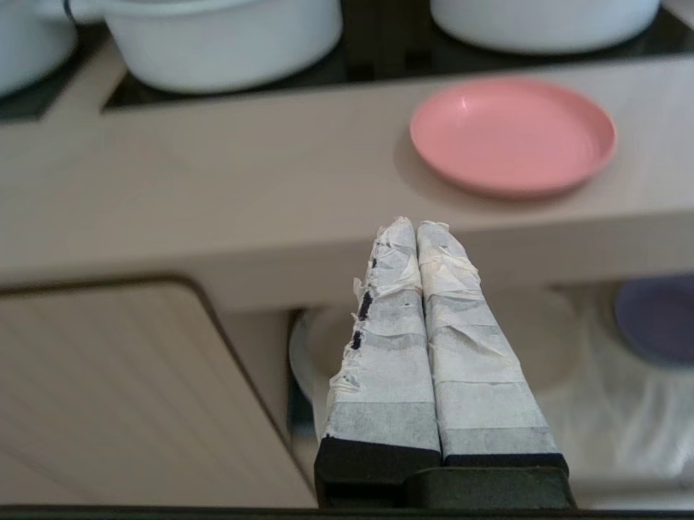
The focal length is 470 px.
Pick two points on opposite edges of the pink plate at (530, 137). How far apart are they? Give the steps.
Physical size: about 19.5 cm
Endpoints: (412, 137), (617, 137)
Size in pixels = 617 - 412 = 205 px
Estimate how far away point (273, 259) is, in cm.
43.2
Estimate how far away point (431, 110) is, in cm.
50.6
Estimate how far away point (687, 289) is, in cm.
82.2
